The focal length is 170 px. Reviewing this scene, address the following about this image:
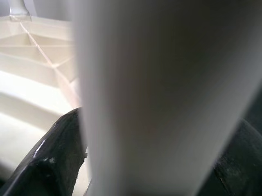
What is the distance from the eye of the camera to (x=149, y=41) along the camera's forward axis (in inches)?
1.88

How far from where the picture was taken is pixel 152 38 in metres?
0.05

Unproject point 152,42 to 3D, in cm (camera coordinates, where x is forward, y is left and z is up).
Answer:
(4.8, -0.6, 1.5)

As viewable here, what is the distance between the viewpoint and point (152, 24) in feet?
0.15

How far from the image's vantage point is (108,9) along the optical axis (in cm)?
5.6

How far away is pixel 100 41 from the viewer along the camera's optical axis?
6.2 centimetres

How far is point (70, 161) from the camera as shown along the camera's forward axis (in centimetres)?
6.4

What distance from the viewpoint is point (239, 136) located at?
61 millimetres

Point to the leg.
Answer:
(164, 81)

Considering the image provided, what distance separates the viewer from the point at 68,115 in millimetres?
72

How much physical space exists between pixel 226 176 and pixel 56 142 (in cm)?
6.4

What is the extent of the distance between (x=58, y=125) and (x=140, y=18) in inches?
2.02

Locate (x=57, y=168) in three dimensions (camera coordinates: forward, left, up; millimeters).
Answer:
(57, 26, -26)

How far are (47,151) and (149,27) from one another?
0.173 feet
